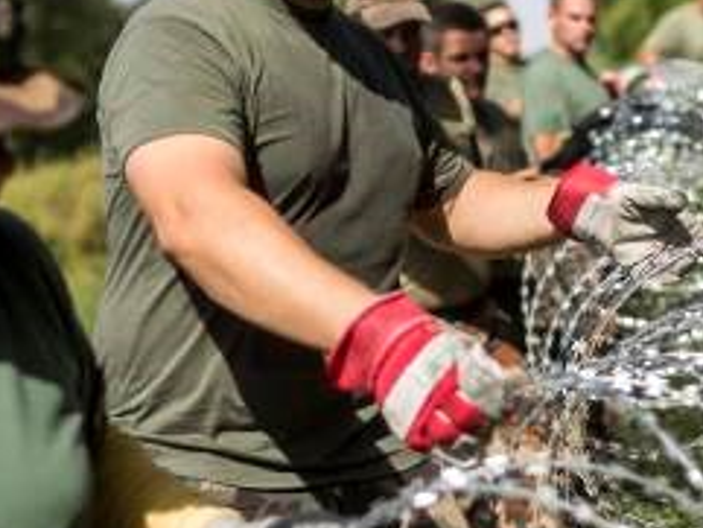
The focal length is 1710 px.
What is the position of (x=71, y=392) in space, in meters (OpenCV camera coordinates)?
(-0.37, 0.17, 2.28)

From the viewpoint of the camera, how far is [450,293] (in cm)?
631

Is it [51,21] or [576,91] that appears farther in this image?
[51,21]

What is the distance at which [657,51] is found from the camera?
12792 millimetres

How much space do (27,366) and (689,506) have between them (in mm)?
940

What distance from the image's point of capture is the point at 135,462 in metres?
2.59

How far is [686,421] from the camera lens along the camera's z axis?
25.2ft

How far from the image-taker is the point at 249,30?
11.2 feet

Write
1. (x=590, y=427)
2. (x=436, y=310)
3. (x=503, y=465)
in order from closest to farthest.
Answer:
(x=503, y=465) → (x=436, y=310) → (x=590, y=427)

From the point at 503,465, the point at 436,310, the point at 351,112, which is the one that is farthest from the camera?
the point at 436,310

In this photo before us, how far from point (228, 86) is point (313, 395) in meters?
0.69

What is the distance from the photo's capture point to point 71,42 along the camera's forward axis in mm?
48352

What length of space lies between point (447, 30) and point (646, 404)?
488cm

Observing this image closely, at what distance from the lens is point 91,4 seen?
49396mm

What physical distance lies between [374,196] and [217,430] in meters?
0.58

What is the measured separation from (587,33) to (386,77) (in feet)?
18.2

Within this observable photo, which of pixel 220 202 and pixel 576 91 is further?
pixel 576 91

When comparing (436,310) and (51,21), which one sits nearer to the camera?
(436,310)

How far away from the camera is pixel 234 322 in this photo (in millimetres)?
3468

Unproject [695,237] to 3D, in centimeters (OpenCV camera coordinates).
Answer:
(80, -6, 394)

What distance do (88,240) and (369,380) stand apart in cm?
2007

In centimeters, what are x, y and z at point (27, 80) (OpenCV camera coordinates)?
(-39, -22, 208)

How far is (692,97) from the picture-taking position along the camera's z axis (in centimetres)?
788
